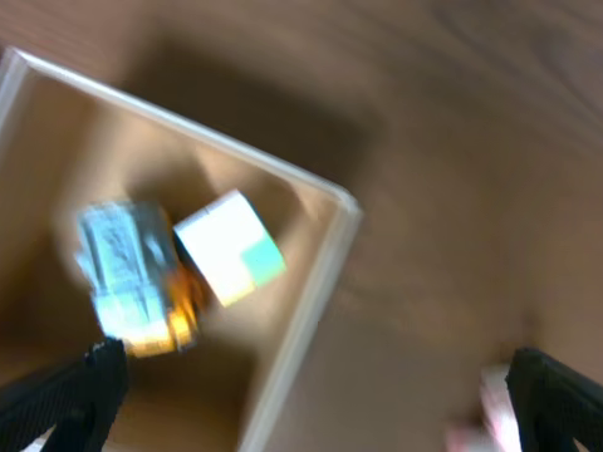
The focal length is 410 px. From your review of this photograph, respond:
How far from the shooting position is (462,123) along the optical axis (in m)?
0.330

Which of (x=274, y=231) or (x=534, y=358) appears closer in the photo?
(x=534, y=358)

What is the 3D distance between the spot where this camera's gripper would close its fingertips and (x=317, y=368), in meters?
0.254

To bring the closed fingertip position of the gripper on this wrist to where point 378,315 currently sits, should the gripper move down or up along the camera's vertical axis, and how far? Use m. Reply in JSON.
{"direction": "down", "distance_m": 0.040}

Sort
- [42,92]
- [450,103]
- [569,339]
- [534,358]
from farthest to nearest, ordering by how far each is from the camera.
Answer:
[569,339] → [450,103] → [42,92] → [534,358]

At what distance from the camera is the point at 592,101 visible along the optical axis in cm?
33.9

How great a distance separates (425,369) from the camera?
1.127 ft

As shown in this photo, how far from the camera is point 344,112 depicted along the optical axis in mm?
320

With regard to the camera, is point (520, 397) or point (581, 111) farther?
point (581, 111)

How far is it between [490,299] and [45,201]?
0.353 m

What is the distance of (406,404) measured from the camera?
344 mm

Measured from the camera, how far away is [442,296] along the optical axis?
340mm

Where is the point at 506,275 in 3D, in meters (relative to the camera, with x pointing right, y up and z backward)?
(0.177, -0.043, -0.344)

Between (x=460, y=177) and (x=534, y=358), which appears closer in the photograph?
(x=534, y=358)

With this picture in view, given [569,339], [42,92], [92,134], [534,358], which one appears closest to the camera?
[534,358]

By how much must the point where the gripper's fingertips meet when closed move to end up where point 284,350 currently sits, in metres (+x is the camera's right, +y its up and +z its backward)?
(-0.013, -0.040, -0.147)

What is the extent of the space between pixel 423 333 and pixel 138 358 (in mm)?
230

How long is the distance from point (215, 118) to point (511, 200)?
0.253 metres

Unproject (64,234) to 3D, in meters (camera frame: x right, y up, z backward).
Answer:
(-0.175, -0.006, -0.306)

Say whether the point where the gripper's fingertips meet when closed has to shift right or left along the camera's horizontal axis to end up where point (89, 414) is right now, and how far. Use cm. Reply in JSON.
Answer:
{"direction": "left", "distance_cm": 4.6}

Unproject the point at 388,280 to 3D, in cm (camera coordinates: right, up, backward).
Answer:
(7.2, -4.5, -33.4)

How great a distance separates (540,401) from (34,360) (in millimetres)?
321

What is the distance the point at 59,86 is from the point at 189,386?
0.751 feet

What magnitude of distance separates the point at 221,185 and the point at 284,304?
105mm

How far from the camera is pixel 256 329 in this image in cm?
32.6

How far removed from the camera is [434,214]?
0.334 meters

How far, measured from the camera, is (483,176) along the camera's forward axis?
33.5 centimetres
